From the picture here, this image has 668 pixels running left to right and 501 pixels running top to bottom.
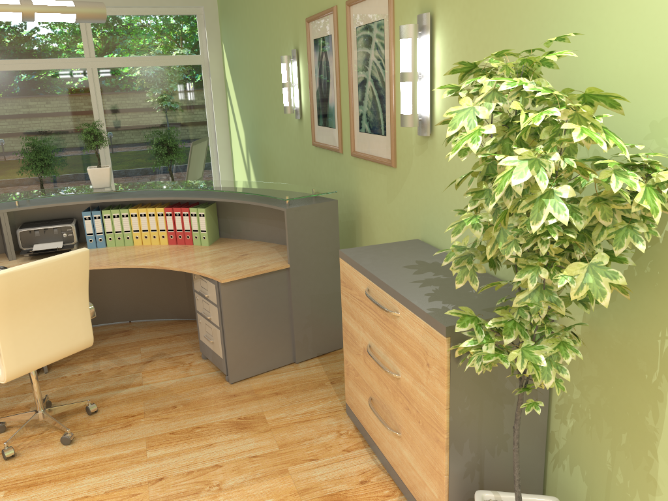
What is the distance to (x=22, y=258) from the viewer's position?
13.6ft

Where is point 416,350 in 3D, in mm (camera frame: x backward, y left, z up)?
(-2289, -327, -396)

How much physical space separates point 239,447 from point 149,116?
6.76 meters

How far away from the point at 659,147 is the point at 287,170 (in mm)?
4408

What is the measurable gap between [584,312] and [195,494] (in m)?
1.90

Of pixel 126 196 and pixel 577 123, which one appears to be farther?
pixel 126 196

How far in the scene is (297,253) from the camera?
374 centimetres

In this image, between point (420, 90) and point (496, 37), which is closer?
point (496, 37)

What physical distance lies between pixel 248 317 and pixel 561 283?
2474 millimetres

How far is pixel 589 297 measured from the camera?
1706mm

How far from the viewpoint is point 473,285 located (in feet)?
6.04

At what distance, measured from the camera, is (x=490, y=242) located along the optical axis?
1659mm

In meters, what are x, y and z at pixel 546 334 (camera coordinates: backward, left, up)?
(-1.71, -0.63, -0.25)

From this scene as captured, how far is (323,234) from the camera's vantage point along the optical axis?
383 cm

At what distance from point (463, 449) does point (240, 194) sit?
8.58 ft

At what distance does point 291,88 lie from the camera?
16.4 ft

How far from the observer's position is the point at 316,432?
314 centimetres

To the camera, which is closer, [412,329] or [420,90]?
[412,329]

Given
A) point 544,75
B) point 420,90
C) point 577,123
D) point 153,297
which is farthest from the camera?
point 153,297

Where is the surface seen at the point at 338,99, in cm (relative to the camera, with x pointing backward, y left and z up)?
(-410, -3, 107)

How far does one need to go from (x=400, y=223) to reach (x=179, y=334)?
2079 millimetres

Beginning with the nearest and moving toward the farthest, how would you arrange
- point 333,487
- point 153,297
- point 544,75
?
point 544,75
point 333,487
point 153,297

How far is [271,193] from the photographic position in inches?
151
